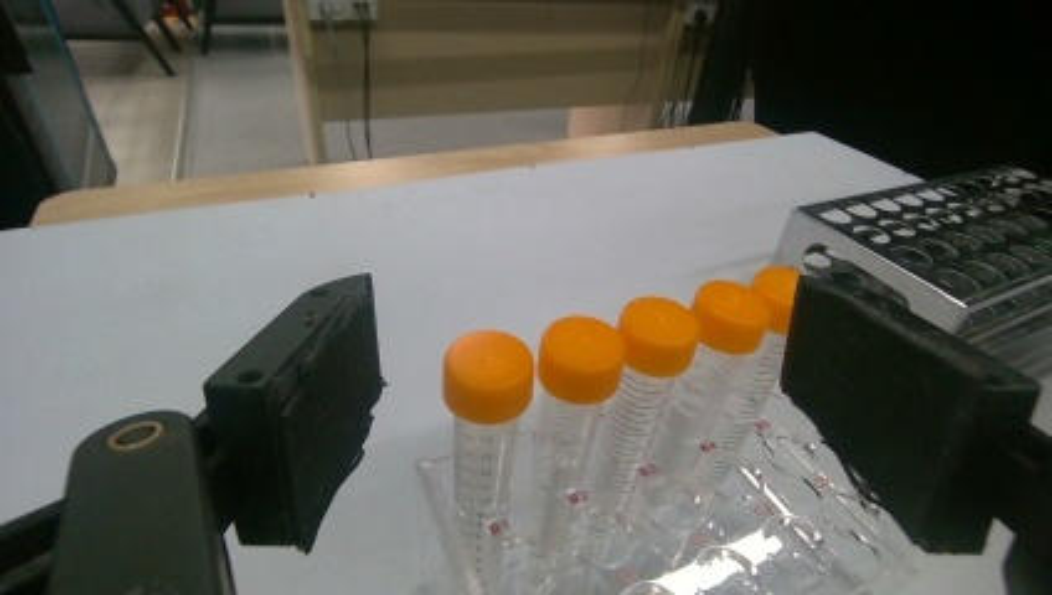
> Tell me how wide the orange cap at x=487, y=365 is.
1.9cm.
> Report the depth value at the orange cap at x=487, y=365.
11.9cm.
